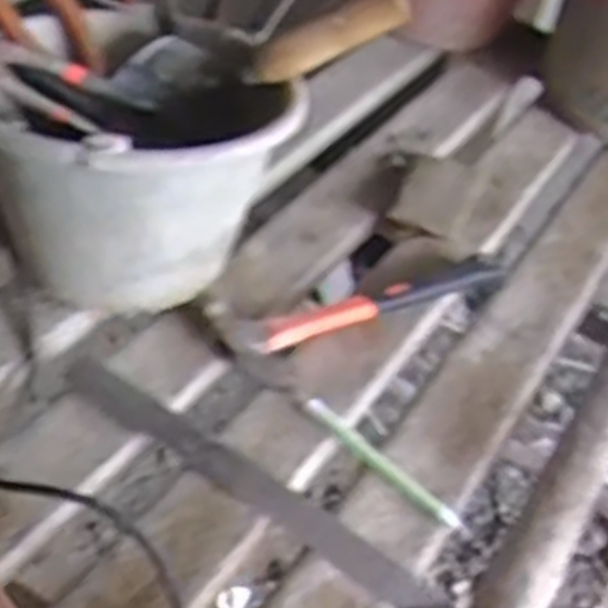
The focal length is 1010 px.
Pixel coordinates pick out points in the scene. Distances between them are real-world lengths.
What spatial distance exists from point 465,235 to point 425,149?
155 millimetres

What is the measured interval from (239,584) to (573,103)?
73.7cm

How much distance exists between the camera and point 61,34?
0.78m

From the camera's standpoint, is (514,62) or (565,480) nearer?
(565,480)

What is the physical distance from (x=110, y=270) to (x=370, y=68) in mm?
478

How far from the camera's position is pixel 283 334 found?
758 mm

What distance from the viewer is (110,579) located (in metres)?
0.60

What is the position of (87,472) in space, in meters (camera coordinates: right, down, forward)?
(-0.142, 0.110, 0.668)

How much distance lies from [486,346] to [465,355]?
0.097ft

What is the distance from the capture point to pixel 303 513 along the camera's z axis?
65.2 cm

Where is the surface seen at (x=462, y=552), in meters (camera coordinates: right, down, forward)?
(0.275, 0.430, 1.793)

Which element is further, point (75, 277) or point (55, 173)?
point (75, 277)

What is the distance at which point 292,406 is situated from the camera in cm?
71.6

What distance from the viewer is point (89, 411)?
69.2 centimetres

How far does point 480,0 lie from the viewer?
1.13 meters

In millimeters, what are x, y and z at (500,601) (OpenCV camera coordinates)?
(120, 181, 631)

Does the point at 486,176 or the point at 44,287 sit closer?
the point at 44,287

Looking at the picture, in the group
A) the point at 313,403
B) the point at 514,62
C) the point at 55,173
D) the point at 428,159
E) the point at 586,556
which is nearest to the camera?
the point at 55,173

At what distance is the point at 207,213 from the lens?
2.325 feet

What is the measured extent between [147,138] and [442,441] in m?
0.32

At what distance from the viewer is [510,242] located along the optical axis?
916 mm

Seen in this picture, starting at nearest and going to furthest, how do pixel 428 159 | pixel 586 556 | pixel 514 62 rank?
1. pixel 428 159
2. pixel 514 62
3. pixel 586 556

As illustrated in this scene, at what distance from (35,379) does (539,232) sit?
1.600ft
